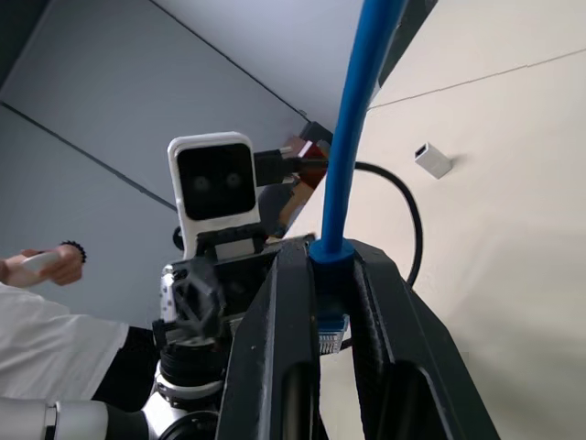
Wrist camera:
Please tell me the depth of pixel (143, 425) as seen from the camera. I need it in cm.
Roughly 29.7 centimeters.
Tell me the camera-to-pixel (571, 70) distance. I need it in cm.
Pixel (571, 70) sits about 29.3 centimeters away.
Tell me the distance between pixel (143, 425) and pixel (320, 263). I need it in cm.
Looks like 29.8 centimeters.
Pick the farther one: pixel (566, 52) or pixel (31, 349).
Pixel (31, 349) is deeper.
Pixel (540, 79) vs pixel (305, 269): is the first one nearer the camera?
no
